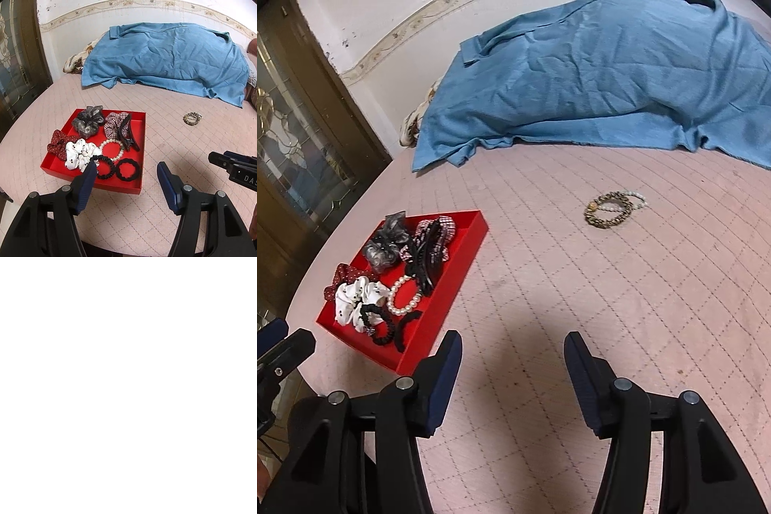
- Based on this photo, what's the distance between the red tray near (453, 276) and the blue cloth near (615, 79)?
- Somewhere around 467 mm.
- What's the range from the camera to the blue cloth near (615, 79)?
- Its depth is about 351 mm.
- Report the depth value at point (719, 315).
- 168 mm.
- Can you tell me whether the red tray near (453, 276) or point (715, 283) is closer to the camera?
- Point (715, 283) is closer.
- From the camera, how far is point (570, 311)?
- It's roughly 231 mm from the lens.
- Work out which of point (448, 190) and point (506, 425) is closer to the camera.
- The nearer one is point (506, 425).
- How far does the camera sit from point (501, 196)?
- Somewhere near 399 mm.
